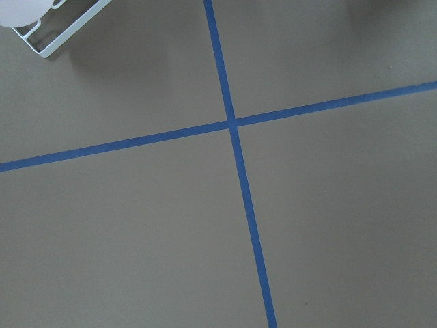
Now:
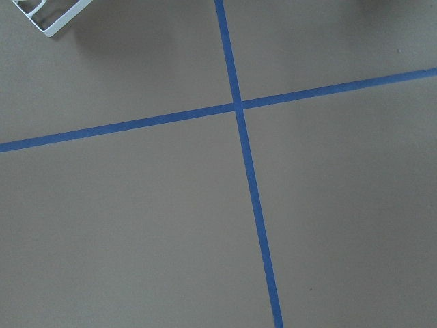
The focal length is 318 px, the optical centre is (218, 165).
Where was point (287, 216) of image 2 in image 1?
[282, 231]
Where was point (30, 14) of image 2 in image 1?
[25, 36]
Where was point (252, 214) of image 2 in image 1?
[248, 230]
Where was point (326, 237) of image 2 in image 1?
[321, 251]
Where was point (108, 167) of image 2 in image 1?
[104, 186]
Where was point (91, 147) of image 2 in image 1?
[87, 166]
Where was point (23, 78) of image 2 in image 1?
[19, 99]
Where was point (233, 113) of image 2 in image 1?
[228, 130]
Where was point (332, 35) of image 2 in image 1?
[323, 52]
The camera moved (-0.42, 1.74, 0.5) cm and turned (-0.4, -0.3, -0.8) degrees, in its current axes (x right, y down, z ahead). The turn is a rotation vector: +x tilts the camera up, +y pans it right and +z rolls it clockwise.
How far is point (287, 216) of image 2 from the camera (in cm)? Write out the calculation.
Same point in image 1: (282, 231)
Lens distortion: small
Without the rotation = (282, 231) rotated by (0.4, 0.3, 0.8) degrees = (283, 230)
Disparity in y = 230 − 216 = 14 px
Pixels from centre = 230 − 165 = 65 px
Depth = (focal length × move down − pixels from centre × move ahead) / disparity = (318 × 1.74 − 65 × 0.5) / 14 = (553.32 − 32.5) / 14 = 520.82 / 14 = 37.2 cm
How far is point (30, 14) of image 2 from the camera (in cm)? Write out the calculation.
Same point in image 1: (25, 36)
Lens distortion: small
Without the rotation = (25, 36) rotated by (0.4, 0.3, 0.8) degrees = (29, 31)
Disparity in y = 31 − 14 = 17 px
Pixels from centre = 31 − 165 = -134 px
Depth = (focal length × move down − pixels from centre × move ahead) / disparity = (318 × 1.74 − (-134) × 0.5) / 17 = (553.32 − (-67)) / 17 = 620.32 / 17 = 36.5 cm
